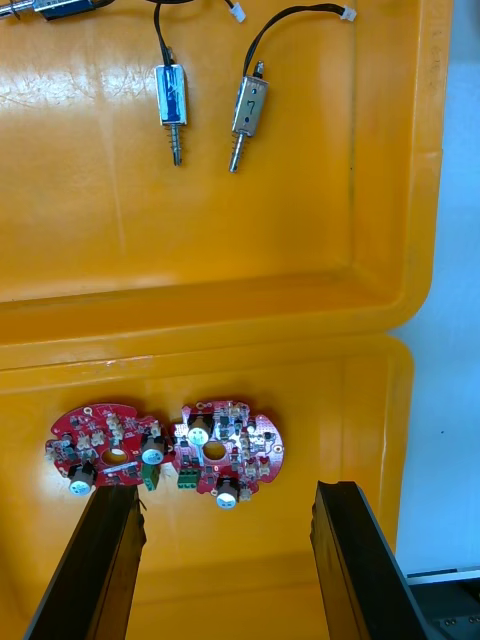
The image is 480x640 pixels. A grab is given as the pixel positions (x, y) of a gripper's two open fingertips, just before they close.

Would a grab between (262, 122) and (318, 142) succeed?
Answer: No

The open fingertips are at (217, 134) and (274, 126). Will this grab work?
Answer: Yes

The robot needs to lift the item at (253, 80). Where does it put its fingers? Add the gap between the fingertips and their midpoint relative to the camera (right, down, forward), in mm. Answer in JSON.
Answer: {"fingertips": [[212, 118], [270, 137]], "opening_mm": 37, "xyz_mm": [7, -110, 235]}

